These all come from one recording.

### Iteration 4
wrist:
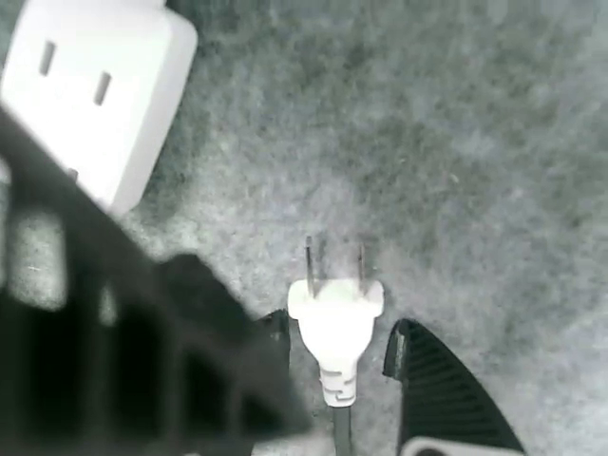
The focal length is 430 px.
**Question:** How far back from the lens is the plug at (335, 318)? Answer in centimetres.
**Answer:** 11.8cm


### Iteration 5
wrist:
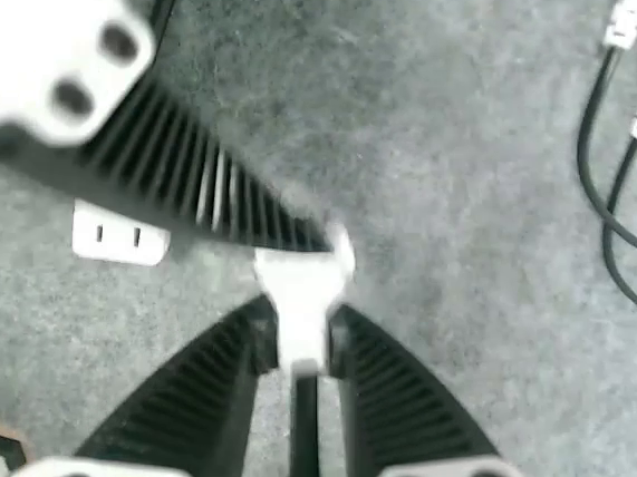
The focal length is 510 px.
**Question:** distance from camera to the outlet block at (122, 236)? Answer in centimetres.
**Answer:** 18.1cm

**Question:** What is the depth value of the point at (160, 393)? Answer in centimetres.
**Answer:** 9.3cm


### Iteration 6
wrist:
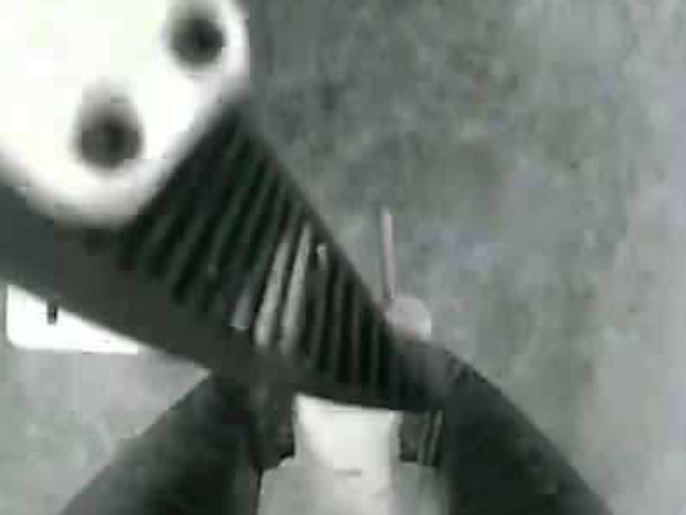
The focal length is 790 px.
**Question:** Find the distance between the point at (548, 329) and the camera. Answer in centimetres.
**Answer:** 22.7cm

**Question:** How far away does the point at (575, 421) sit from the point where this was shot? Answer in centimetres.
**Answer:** 23.3cm

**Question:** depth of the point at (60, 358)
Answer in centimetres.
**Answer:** 20.0cm

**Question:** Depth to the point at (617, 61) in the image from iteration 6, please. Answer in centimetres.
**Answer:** 21.9cm


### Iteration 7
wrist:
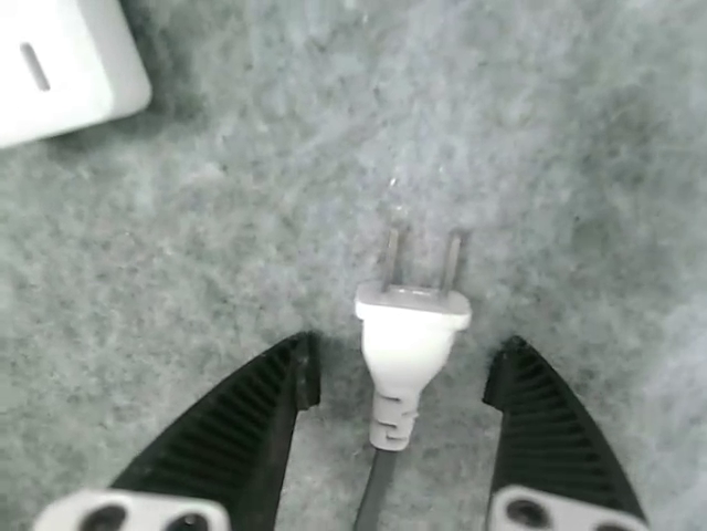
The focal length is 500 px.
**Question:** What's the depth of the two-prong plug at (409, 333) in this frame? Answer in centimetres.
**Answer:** 12.3cm

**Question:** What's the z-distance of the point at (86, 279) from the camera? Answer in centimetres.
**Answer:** 12.4cm

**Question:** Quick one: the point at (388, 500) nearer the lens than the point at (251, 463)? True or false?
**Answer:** false

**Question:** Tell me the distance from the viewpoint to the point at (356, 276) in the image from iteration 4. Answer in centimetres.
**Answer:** 12.2cm

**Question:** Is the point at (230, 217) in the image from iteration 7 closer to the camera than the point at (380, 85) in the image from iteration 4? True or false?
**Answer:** false

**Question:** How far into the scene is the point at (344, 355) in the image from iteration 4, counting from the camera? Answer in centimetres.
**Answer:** 11.8cm

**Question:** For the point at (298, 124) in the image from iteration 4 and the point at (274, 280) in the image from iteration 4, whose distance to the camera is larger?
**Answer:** the point at (274, 280) in the image from iteration 4

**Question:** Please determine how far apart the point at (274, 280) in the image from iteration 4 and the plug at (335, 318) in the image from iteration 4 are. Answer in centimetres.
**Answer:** 2.1cm

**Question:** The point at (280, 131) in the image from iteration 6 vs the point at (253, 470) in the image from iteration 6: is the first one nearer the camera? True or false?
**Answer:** false

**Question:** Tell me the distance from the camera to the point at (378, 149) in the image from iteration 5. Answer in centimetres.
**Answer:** 20.6cm

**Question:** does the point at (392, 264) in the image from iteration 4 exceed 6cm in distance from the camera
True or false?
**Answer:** true

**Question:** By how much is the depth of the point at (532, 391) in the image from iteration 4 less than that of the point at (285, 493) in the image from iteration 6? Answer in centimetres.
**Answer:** 7.9cm

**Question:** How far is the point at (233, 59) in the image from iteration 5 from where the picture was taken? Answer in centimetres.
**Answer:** 18.6cm

